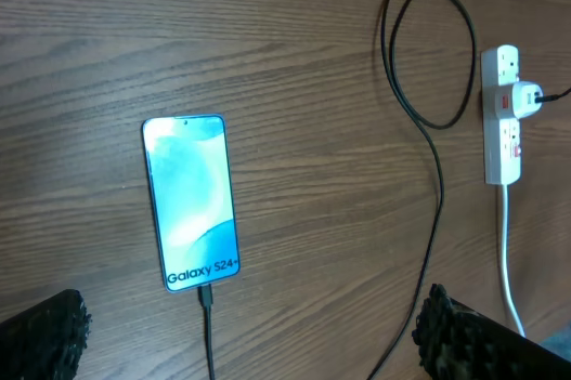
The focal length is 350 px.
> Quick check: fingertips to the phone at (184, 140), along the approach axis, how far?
0.23 m
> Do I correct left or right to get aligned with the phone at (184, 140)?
left
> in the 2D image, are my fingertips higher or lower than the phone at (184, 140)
lower
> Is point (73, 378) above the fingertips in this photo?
no
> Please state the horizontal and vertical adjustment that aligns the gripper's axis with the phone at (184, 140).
0.07 m left / 0.03 m down
